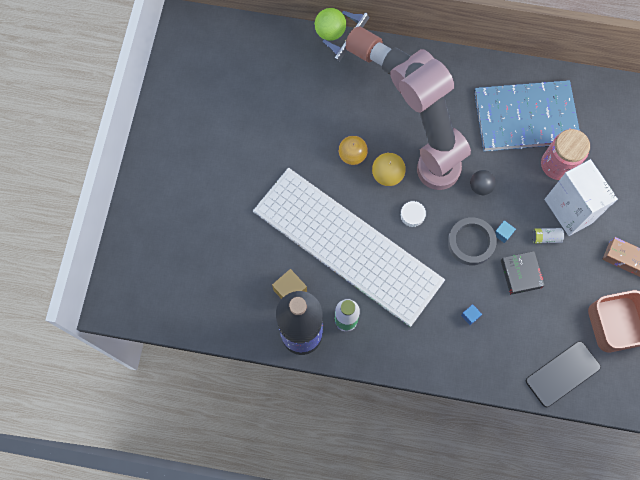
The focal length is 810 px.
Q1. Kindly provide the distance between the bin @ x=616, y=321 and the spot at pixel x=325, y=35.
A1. 0.90 metres.

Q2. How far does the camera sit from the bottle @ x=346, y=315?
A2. 1.64 metres.

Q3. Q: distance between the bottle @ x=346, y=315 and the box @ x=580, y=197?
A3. 0.54 metres.

